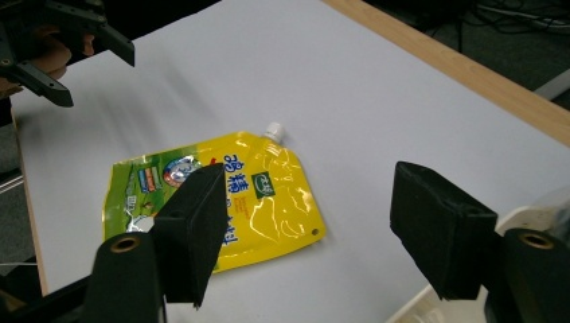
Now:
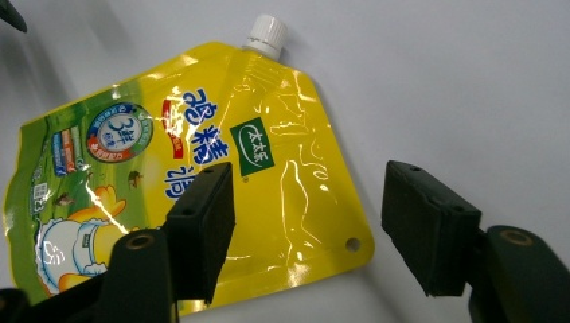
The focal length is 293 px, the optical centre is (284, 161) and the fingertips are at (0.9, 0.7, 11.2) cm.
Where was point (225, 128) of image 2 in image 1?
[248, 175]
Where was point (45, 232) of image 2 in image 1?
[134, 221]
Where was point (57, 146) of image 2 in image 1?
[142, 176]
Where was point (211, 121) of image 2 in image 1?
[240, 171]
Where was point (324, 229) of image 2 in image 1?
[300, 226]
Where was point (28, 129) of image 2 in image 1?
[117, 167]
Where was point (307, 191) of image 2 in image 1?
[291, 209]
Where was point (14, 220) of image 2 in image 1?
[111, 214]
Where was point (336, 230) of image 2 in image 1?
[306, 226]
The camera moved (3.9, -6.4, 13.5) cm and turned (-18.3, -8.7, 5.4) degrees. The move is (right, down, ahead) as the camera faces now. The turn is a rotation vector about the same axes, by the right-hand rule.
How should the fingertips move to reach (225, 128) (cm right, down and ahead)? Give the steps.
In image 1: (248, 175)
Lens distortion: small
Without the rotation = (248, 175) rotated by (18.3, 8.7, -5.4) degrees = (289, 81)
Disparity in x = 289 - 225 = 64 px
Pixels from centre = 289 - 284 = 5 px
Depth = (focal length × move right - pixels from centre × move ahead) / disparity = (293 × 3.9 - 5 × 13.5) / 64 = (1142.7 - 67.5) / 64 = 1075.2 / 64 = 16.8 cm
Right of the camera = (x - centre x) × depth / focal length = (225 - 284) × 16.8 / 293 = -3.4 cm
Down from the camera = (y - centre y) × depth / focal length = (128 - 161) × 16.8 / 293 = -1.9 cm
Offset = (right, down, depth) - fingertips = (-3.4, -1.9, 16.8) - (0.9, 0.7, 11.2) = (-4.3, -2.6, 5.6) cm
Is that point where the fingertips would close? no
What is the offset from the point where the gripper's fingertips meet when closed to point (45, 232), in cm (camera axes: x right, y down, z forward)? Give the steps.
In image 1: (134, 221)
Lens distortion: small
Without the rotation = (134, 221) rotated by (18.3, 8.7, -5.4) degrees = (190, 136)
Disparity in x = 190 - 45 = 145 px
Pixels from centre = 190 - 284 = -94 px
Depth = (focal length × move right - pixels from centre × move ahead) / disparity = (293 × 3.9 - (-94) × 13.5) / 145 = (1142.7 - (-1269)) / 145 = 2411.7 / 145 = 16.6 cm
Right of the camera ≈ -13.7 cm
Down from the camera ≈ 4.0 cm
Offset = (right, down, depth) - fingertips = (-13.7, 4.0, 16.6) - (0.9, 0.7, 11.2) = (-14.6, 3.3, 5.4) cm
Is that point where the fingertips would close? no
